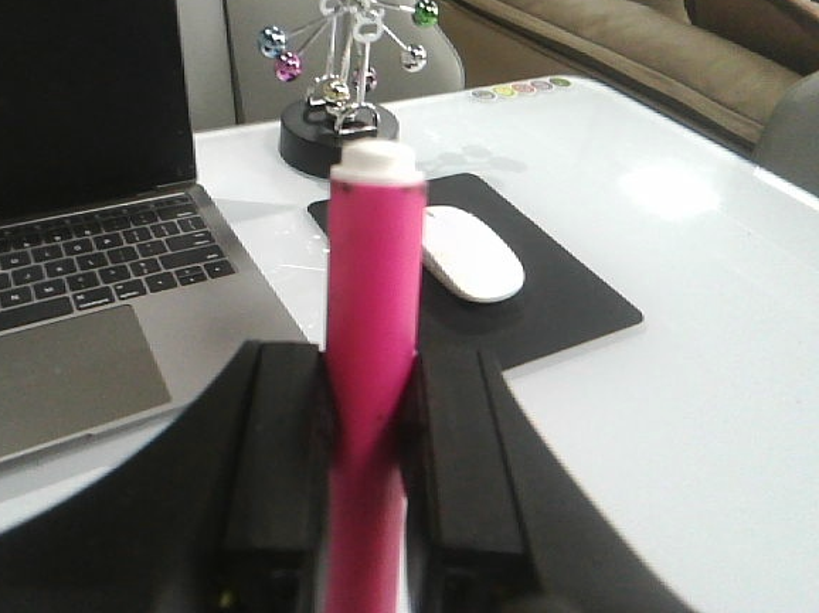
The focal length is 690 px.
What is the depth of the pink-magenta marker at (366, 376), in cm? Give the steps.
Actual size ~ 1.2 cm
Edge pixels: (329, 374), (407, 379)
Apparent size = sqrt((407 - 329)**2 + (379 - 374)**2) = 78 px
Distance from the camera = focal length * actual size / apparent size = 690 * 1.2 / 78 = 10.6 cm
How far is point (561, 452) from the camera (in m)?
0.377
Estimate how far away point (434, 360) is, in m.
0.108
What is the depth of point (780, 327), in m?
0.483
